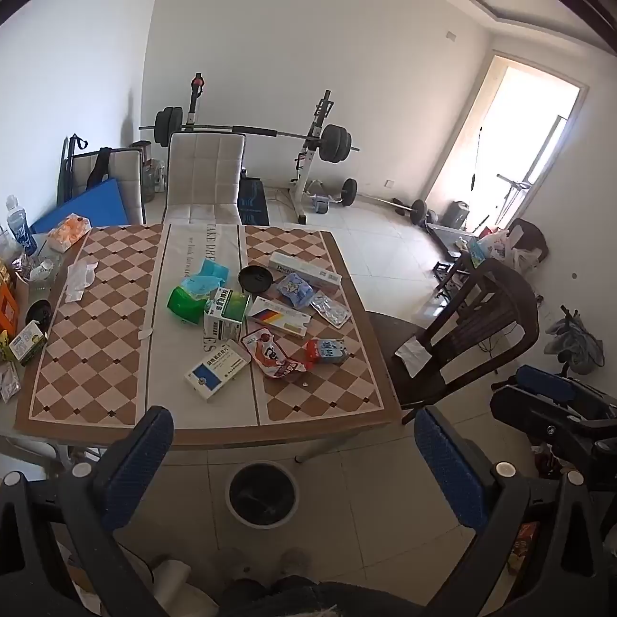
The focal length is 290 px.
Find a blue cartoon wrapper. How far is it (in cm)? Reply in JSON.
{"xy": [294, 288], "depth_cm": 69.1}
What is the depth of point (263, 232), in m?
0.832
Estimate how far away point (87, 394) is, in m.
0.432
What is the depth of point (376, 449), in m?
1.280
